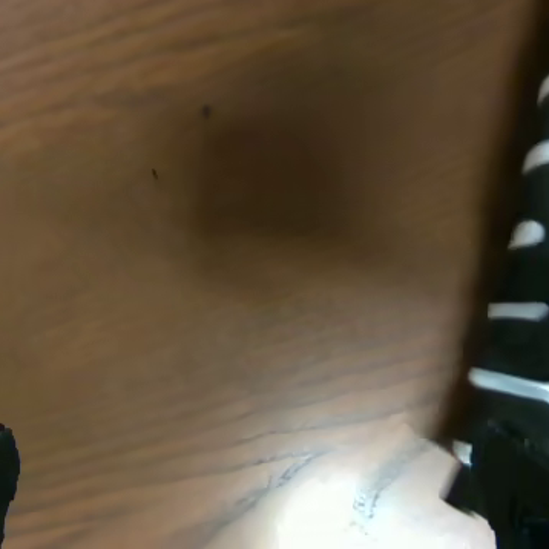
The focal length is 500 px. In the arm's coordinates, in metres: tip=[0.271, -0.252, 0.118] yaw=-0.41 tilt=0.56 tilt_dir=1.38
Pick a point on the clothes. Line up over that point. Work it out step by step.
Clothes: pixel (534, 289)
Spot straight below the gripper: (282, 374)
Offset right in the image ≈ 0.101 m
Offset up in the image ≈ 0.037 m
Image right, in the arm's axes = (cos(yaw), sin(yaw)) = (cos(-0.41), sin(-0.41)) = (0.917, -0.399)
Image up, in the arm's axes = (-sin(yaw), cos(yaw)) = (0.399, 0.917)
Move = offset right * image right + offset up * image up = 0.101 * (0.917, -0.399) + 0.037 * (0.399, 0.917) = (0.107, -0.006) m
New position = tip + move = (0.271, -0.252) + (0.107, -0.006) = (0.378, -0.258) m
Distance to move = sqrt(0.107^2 + (-0.006)^2) = 0.107 m
Lined up to begin with (within 0.02 m)? 0.107 >= 0.02, so no
